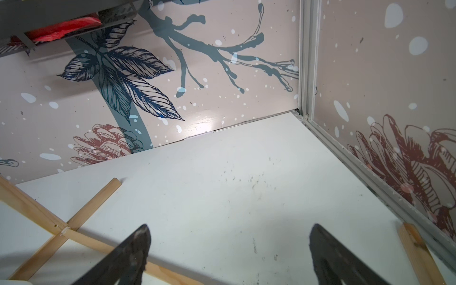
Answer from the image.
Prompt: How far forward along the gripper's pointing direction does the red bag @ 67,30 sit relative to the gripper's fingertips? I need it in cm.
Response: 28.1 centimetres.

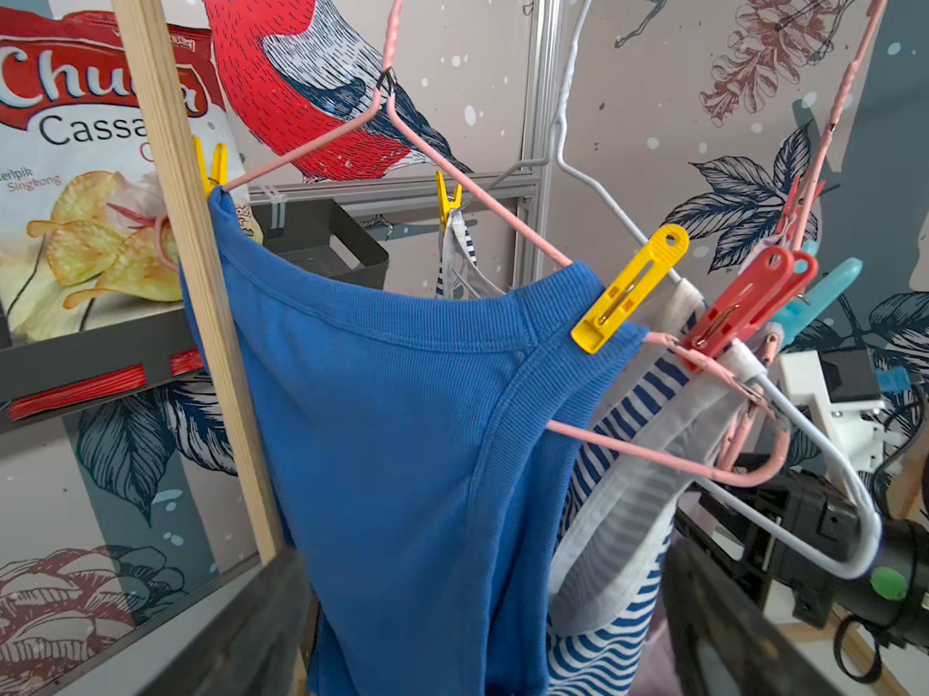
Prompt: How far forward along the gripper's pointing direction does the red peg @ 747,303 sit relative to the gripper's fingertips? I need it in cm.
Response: 9.9 centimetres.

